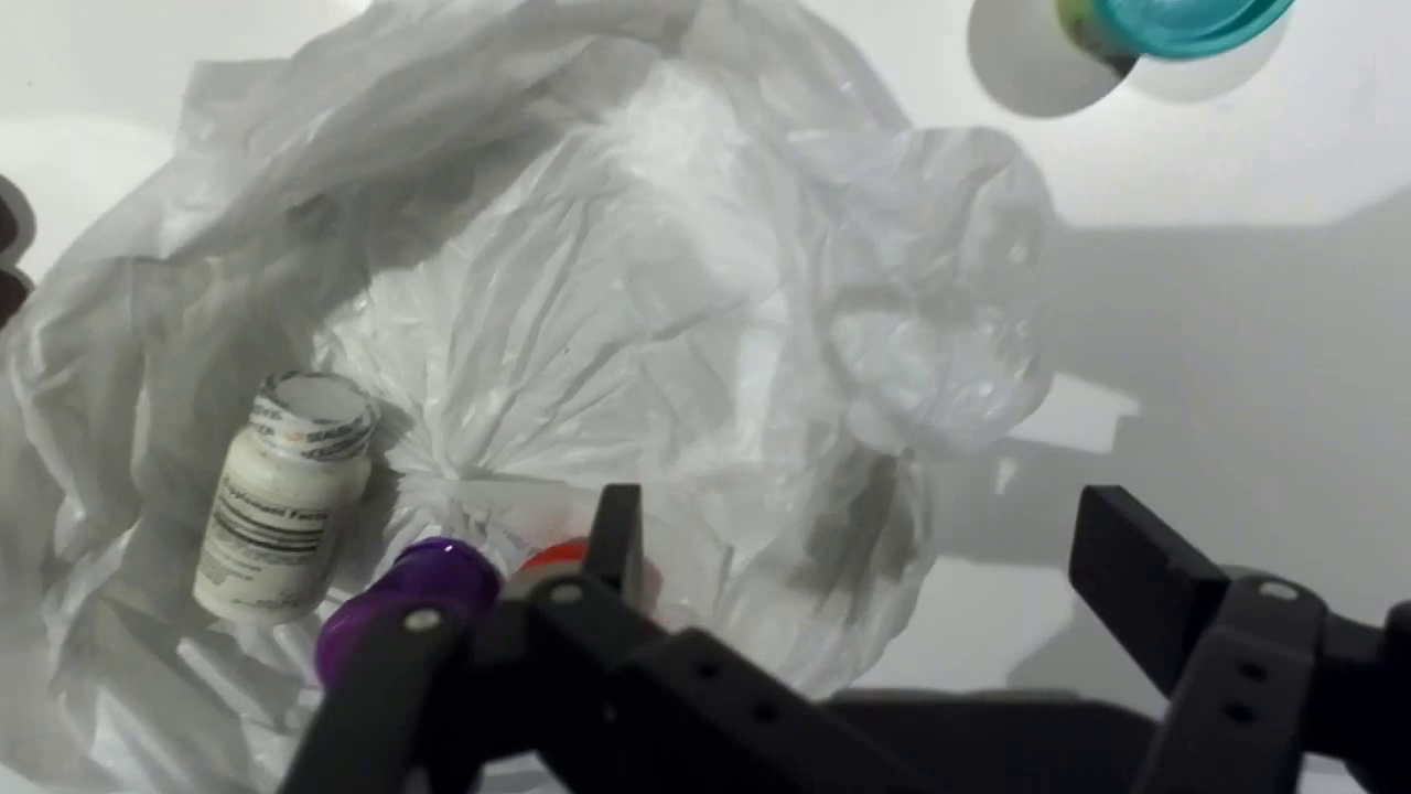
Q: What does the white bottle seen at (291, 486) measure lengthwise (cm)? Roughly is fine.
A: 9
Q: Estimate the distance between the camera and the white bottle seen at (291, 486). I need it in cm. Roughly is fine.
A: 27
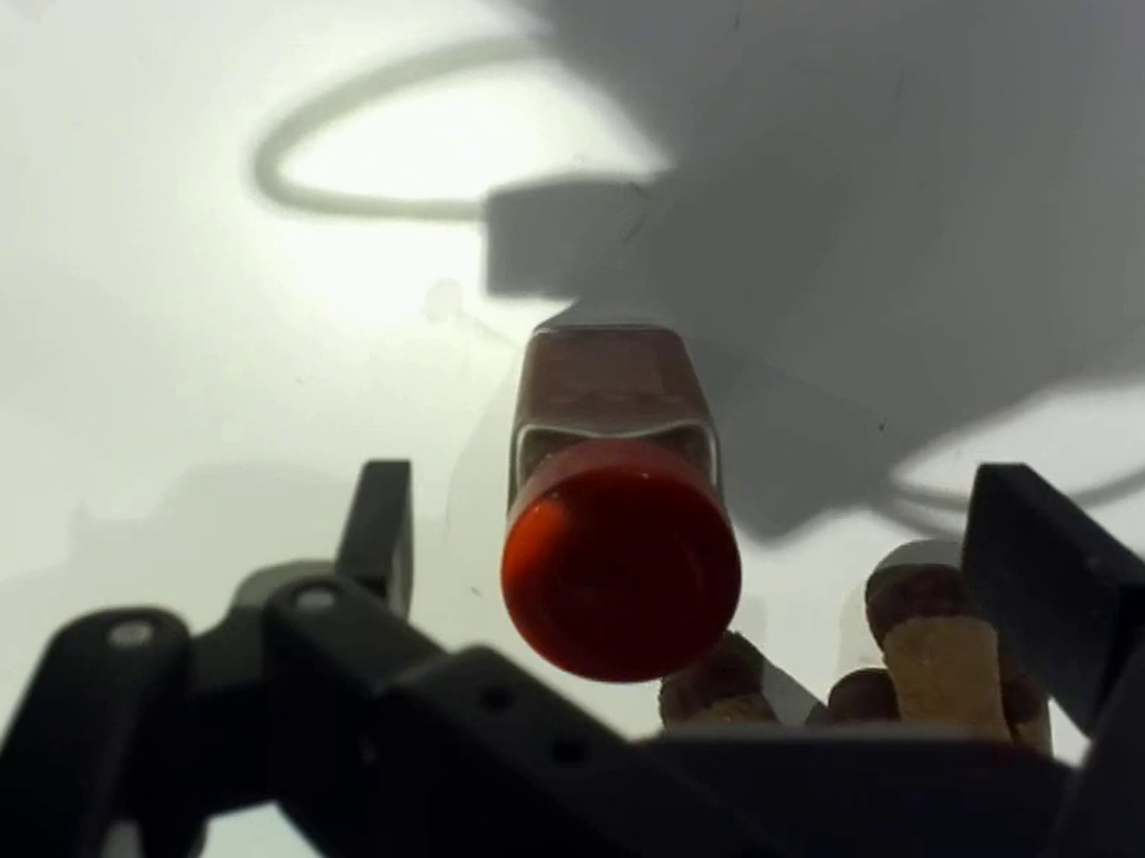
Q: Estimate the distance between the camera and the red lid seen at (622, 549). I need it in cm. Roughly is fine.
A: 18
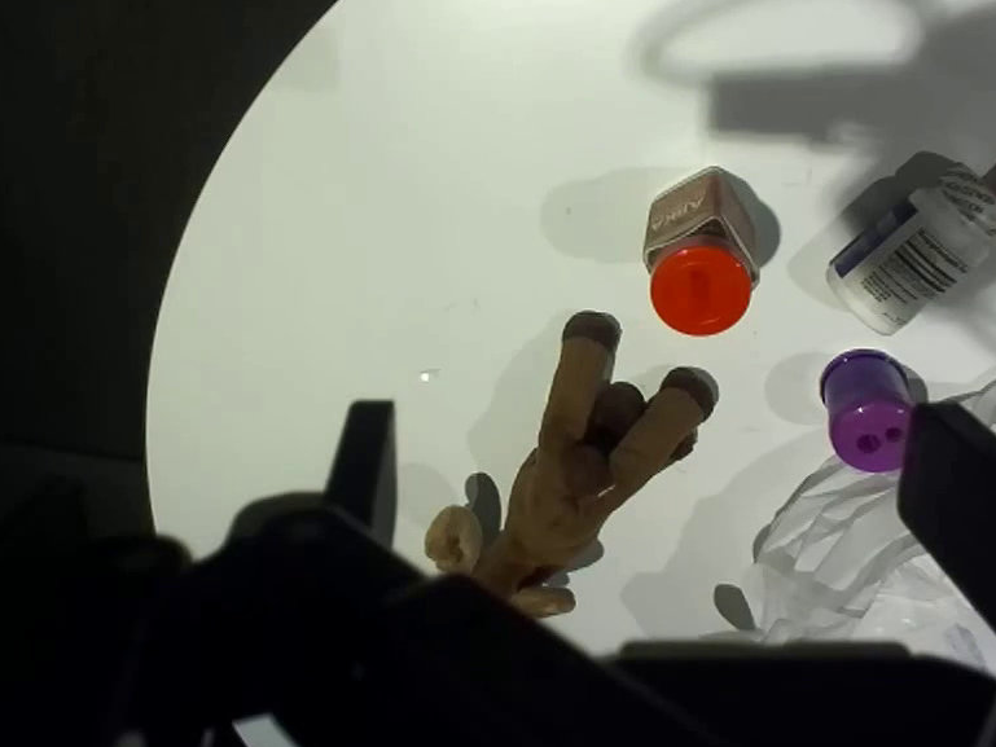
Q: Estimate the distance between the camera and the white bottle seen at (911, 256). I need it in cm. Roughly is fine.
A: 46
